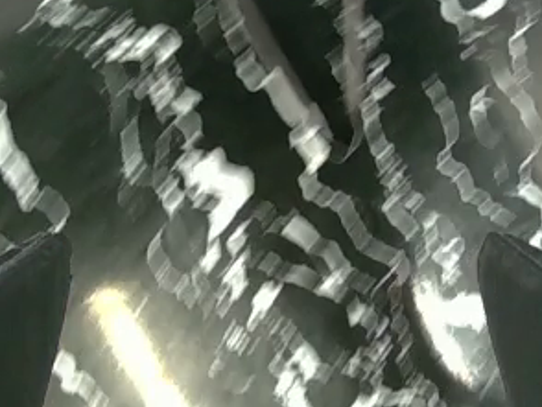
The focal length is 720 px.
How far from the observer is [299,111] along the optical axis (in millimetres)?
357

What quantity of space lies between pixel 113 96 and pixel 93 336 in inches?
4.98

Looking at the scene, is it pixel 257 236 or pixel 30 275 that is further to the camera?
pixel 257 236

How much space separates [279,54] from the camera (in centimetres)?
35.4

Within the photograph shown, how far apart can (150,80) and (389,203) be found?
0.14m

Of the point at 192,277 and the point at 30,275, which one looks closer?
the point at 30,275

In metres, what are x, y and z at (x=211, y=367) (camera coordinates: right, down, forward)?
(-0.031, 0.085, 0.383)

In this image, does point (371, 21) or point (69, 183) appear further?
point (69, 183)

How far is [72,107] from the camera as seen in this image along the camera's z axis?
36.8 cm

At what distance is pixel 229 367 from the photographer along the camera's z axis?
382 millimetres

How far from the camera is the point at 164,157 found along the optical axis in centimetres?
36.8

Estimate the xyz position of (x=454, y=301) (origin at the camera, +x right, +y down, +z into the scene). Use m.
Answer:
(0.092, 0.049, 0.365)

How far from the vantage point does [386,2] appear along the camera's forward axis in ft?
1.13

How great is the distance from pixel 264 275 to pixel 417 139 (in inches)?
4.07

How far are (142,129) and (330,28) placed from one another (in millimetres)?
107

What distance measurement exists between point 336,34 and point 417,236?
0.11 metres

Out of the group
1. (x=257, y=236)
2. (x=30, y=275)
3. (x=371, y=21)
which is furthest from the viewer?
(x=257, y=236)

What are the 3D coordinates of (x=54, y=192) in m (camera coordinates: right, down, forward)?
(-0.112, -0.006, 0.376)

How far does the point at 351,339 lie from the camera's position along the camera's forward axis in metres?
0.37

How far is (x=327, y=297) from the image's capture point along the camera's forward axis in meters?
0.37

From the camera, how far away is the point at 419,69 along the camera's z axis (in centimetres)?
34.9

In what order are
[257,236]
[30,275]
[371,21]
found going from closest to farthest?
1. [30,275]
2. [371,21]
3. [257,236]

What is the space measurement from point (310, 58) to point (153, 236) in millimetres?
121
